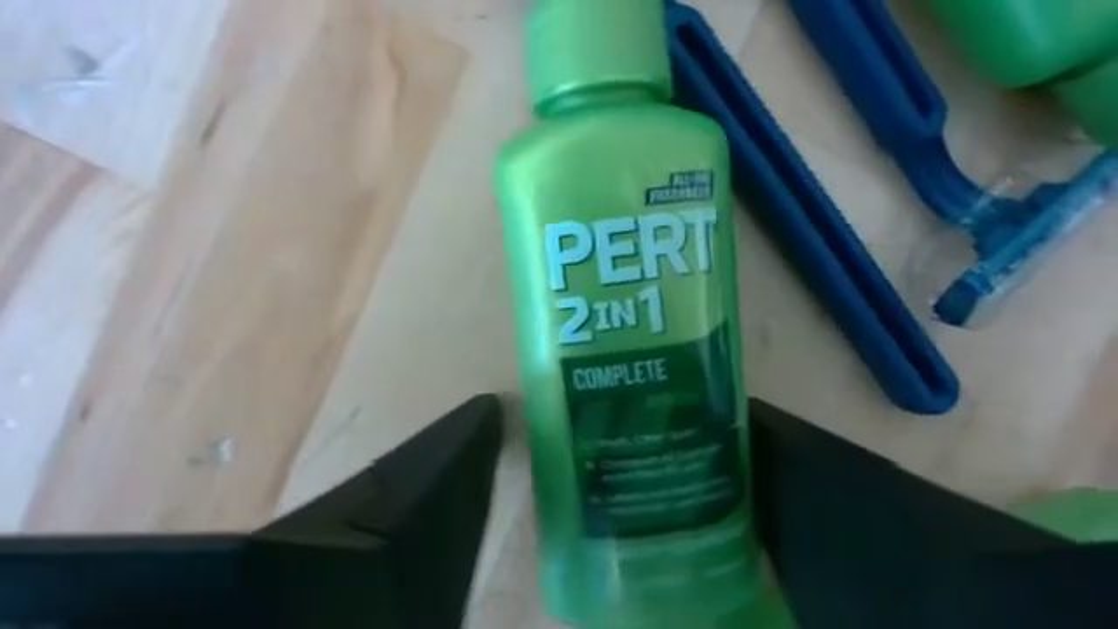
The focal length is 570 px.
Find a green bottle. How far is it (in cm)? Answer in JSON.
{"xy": [615, 172], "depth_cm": 7.9}
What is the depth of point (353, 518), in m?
0.061
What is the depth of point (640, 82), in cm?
8.5
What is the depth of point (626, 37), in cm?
8.4
